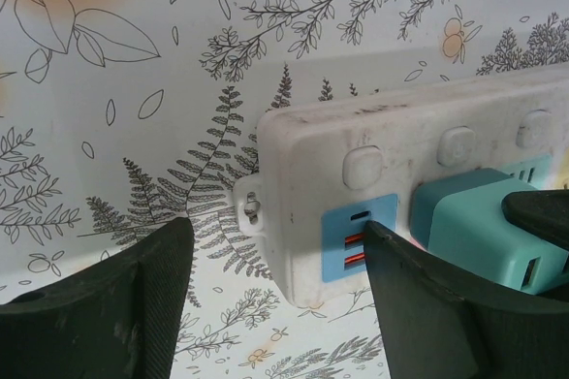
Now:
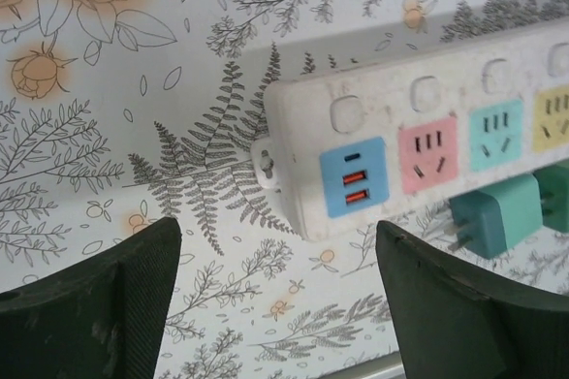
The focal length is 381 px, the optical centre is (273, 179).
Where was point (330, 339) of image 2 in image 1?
out of view
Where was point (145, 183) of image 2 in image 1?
[109, 232]
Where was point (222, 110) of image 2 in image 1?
[213, 146]
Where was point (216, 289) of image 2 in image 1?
[189, 342]
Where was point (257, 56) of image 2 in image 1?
[263, 80]
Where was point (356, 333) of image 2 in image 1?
[335, 374]
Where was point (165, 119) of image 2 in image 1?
[138, 156]
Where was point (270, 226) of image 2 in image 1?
[258, 275]
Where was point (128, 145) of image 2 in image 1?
[87, 187]
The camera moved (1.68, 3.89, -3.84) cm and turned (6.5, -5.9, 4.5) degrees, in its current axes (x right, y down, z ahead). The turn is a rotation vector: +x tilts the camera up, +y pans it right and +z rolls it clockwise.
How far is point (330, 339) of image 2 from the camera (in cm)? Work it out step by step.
In image 1: out of view, so can't triangulate
Depth by eye ≈ 24.6 cm
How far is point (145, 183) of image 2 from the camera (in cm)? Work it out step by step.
In image 1: (109, 232)
Lens distortion: small
Without the rotation = (109, 232) rotated by (-6.5, 5.9, -4.5) degrees = (157, 285)
Shift in y = 285 - 183 = 102 px
Pixels from centre = 285 - 179 = 106 px
Depth = (focal length · move down - pixels from centre · move ahead) / shift = (381 · 3.89 - 106 · (-3.84)) / 102 = (1482.09 - (-407.04)) / 102 = 1889.13 / 102 = 18.5 cm
